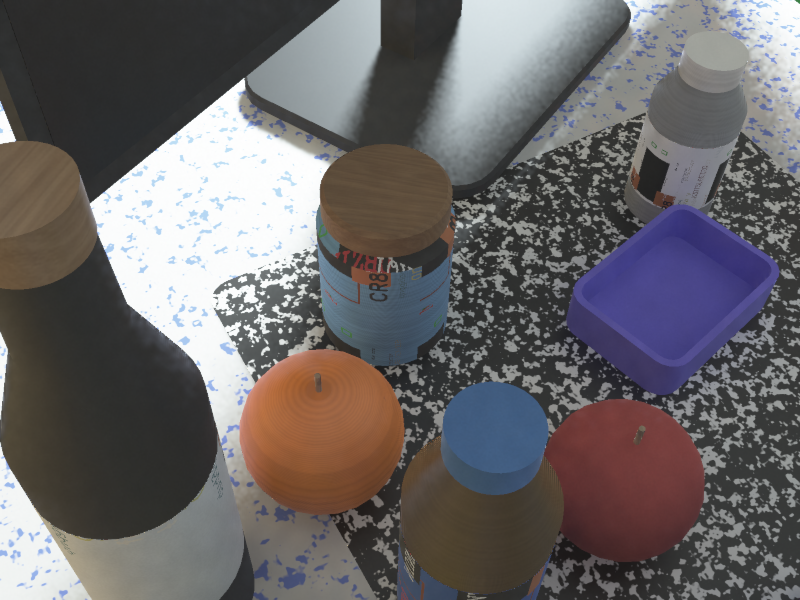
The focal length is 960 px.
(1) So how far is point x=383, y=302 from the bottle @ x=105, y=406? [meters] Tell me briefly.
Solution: About 0.182 metres.
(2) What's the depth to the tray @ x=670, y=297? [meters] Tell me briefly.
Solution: Roughly 0.487 metres.
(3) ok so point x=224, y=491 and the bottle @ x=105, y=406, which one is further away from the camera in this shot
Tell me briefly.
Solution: Probably point x=224, y=491.
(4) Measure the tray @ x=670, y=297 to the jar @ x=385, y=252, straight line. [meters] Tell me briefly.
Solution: About 0.171 metres.
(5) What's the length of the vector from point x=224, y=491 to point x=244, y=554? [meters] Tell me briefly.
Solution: About 0.057 metres.
